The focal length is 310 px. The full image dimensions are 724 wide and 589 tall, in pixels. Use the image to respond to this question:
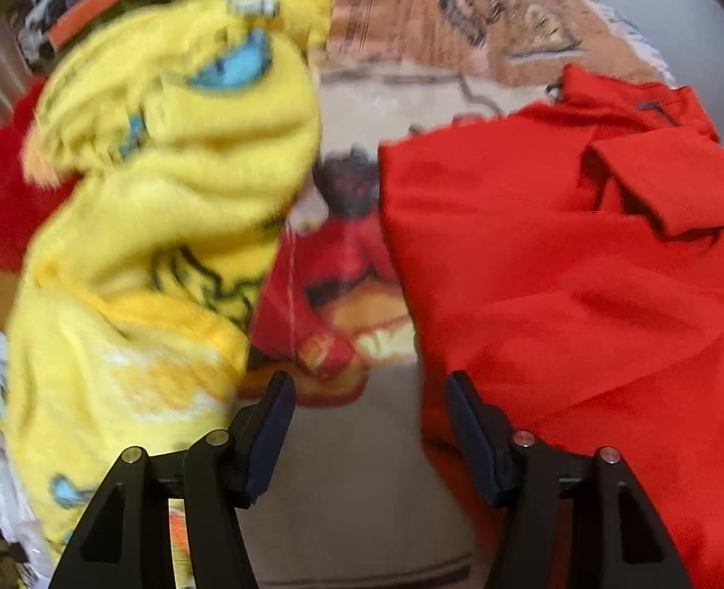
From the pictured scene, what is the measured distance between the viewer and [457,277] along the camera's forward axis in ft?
0.46

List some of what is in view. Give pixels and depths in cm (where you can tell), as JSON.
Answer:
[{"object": "folded sleeve", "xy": [673, 186]}, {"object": "printed bedcover", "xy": [349, 277], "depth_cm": 17.7}]

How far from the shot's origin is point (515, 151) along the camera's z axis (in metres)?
0.19

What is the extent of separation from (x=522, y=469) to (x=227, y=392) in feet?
0.35

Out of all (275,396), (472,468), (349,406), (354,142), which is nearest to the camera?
(472,468)

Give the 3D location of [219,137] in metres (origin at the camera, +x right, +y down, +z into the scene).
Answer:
(-0.067, -0.073, 0.120)

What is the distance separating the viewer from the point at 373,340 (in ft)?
0.51

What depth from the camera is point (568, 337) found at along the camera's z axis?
107 mm

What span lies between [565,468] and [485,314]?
0.249 feet

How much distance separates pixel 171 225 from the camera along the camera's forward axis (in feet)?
0.36

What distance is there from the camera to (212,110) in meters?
0.11

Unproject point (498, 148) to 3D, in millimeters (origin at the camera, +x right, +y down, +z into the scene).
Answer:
(98, -106, 191)

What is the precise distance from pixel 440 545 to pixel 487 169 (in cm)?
20.7

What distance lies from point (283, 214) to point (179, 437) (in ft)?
0.37

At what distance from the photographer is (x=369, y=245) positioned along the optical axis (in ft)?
0.61

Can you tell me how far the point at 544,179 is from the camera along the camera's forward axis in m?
0.17

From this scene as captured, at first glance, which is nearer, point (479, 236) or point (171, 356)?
point (171, 356)

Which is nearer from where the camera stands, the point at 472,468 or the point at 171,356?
the point at 472,468
